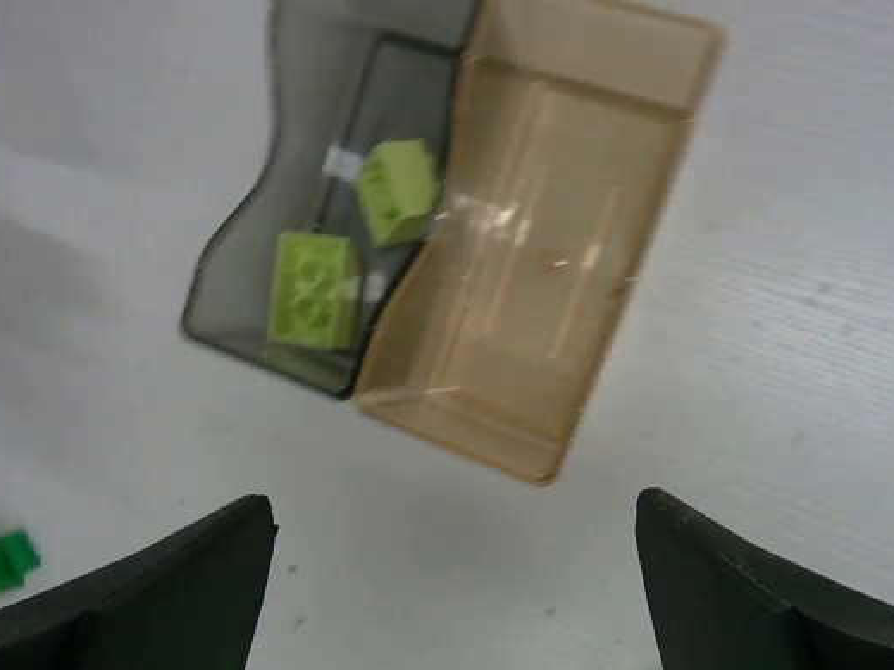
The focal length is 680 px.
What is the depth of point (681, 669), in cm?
11.7
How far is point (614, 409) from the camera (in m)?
0.29
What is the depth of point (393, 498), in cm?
32.1
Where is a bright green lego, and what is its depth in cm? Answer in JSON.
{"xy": [398, 185], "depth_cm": 27.1}
